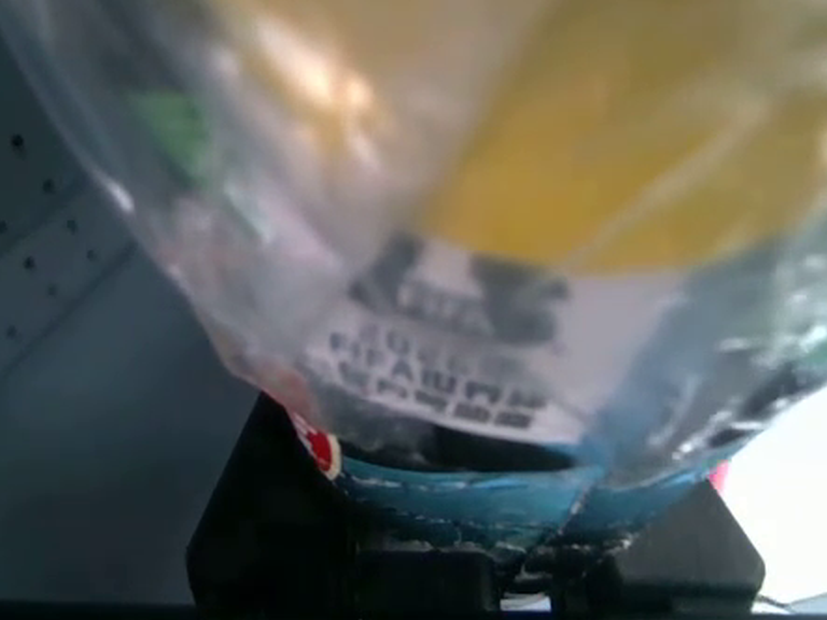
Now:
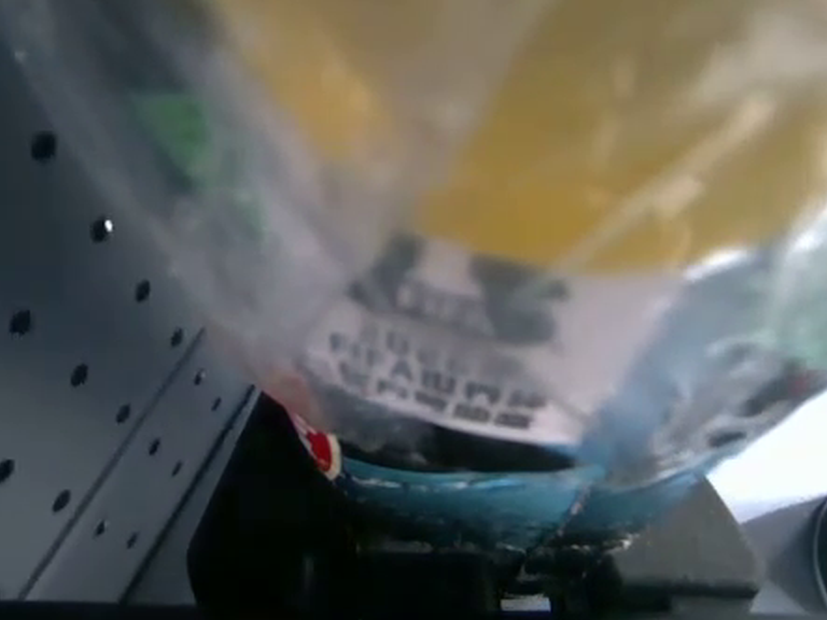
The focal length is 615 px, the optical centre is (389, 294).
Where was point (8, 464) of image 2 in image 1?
[22, 140]
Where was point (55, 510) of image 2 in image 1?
[44, 191]
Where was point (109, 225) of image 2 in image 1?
hidden
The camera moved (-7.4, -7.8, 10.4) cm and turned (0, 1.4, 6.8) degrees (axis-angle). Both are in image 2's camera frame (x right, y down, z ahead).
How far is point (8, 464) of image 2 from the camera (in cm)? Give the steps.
Match in image 1: (22, 140)
Lens distortion: small
Without the rotation = (22, 140) rotated by (0, -1.4, -6.8) degrees = (-15, 184)
Parallax in y = 184 − 464 = -280 px
Pixels from centre = 184 − 294 = -110 px
Depth = (focal length × move down − pixels from centre × move ahead) / parallax = (615 × (-7.8) − (-110) × 10.4) / (-280) = (-4797 − (-1144)) / (-280) = -3653 / (-280) = 13.0 cm
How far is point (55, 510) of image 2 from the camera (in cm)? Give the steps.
Match in image 1: (44, 191)
Lens distortion: small
Without the rotation = (44, 191) rotated by (0, -1.4, -6.8) degrees = (14, 233)
Parallax in y = 233 − 510 = -277 px
Pixels from centre = 233 − 294 = -61 px
Depth = (focal length × move down − pixels from centre × move ahead) / parallax = (615 × (-7.8) − (-61) × 10.4) / (-277) = (-4797 − (-634.4)) / (-277) = -4162.6 / (-277) = 15.0 cm
